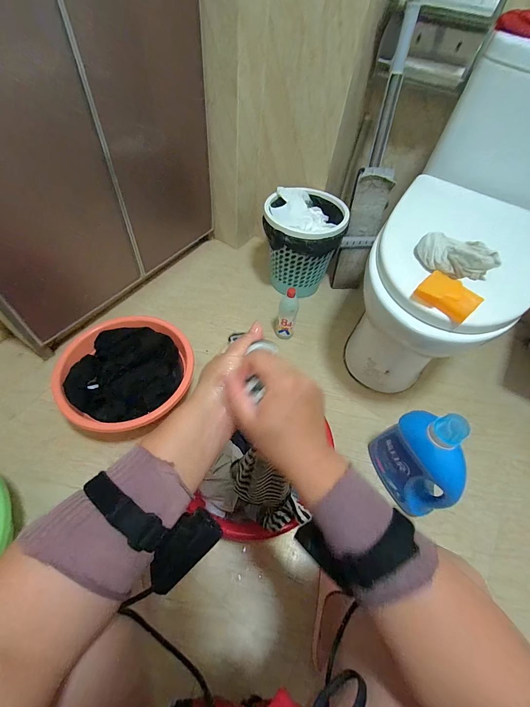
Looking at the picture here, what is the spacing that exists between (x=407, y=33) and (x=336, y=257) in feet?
1.808

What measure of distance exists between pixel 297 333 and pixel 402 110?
2.498 ft

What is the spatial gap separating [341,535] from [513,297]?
0.749 metres

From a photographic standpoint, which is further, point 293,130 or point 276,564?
point 293,130

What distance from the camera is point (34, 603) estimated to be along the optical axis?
8.24 inches

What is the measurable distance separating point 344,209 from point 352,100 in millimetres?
278

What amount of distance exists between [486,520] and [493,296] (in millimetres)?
544

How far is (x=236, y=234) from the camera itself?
121.1 centimetres

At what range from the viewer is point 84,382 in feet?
2.521

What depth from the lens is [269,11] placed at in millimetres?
769

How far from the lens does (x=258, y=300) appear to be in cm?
112.2

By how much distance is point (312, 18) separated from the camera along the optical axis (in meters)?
0.742

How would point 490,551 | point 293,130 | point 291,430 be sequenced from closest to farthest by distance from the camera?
point 291,430, point 490,551, point 293,130

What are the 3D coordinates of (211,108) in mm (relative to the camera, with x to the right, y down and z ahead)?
(-160, -729, 901)

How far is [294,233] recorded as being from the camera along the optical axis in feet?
2.931

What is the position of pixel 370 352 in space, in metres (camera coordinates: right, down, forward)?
(0.301, -0.002, 0.867)

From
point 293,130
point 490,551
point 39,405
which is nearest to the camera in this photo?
point 490,551

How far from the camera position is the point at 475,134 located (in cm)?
76.7

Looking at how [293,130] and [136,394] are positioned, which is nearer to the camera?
[136,394]

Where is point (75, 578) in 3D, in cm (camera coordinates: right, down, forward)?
(-13.6, 16.1, 21.8)

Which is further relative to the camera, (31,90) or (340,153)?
(340,153)

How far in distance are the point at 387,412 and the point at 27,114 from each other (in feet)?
3.736

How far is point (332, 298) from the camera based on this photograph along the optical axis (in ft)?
3.737
